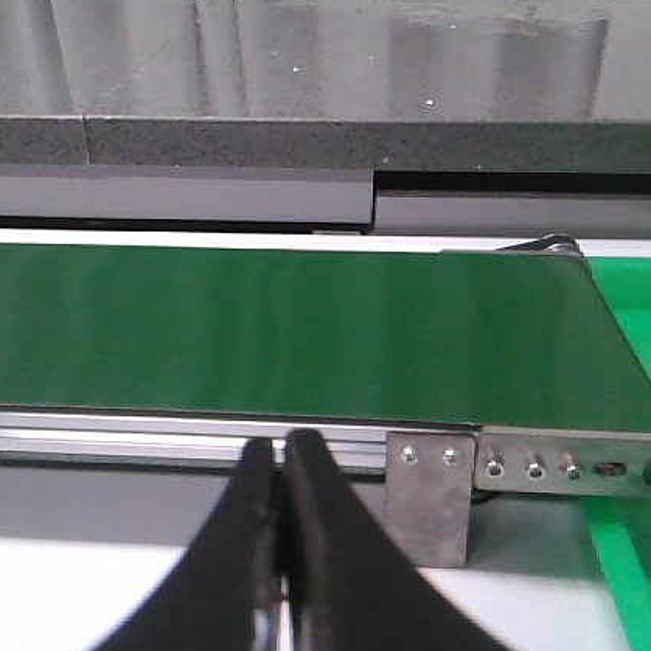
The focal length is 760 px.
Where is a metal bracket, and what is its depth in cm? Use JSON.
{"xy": [428, 465], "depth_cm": 29.6}
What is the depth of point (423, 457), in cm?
29.5
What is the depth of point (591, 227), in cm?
59.8
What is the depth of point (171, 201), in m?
0.618
